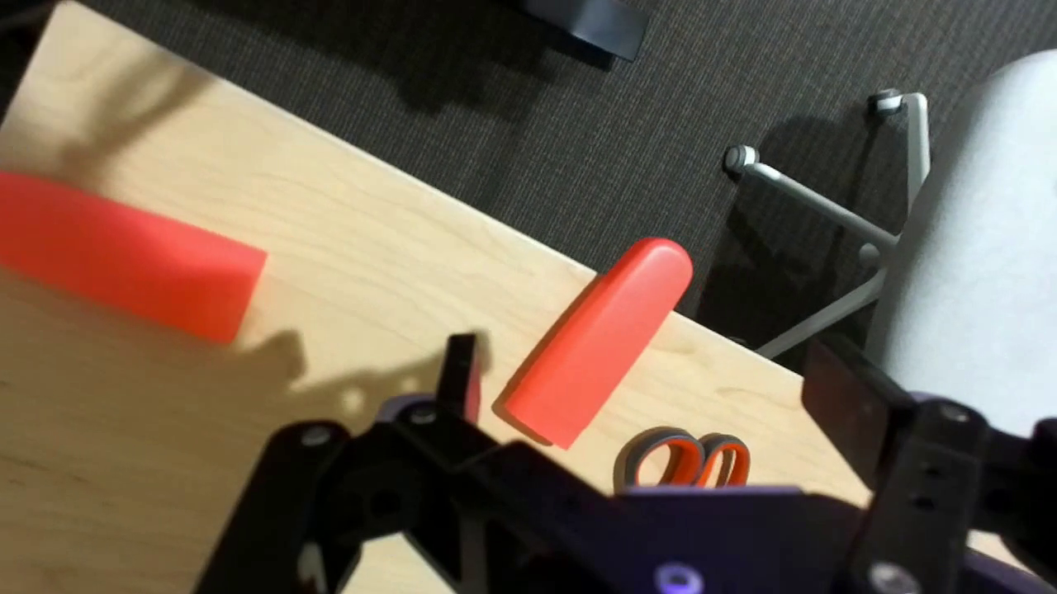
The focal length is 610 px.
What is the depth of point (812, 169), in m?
1.226
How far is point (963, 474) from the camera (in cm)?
9.1
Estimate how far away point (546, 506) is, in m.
0.084
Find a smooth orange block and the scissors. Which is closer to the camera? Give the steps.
Smooth orange block: at (130, 258), depth ≈ 24.0 cm
Scissors: at (695, 454), depth ≈ 32.8 cm
Comparison: 24.0 < 32.8
Answer: smooth orange block
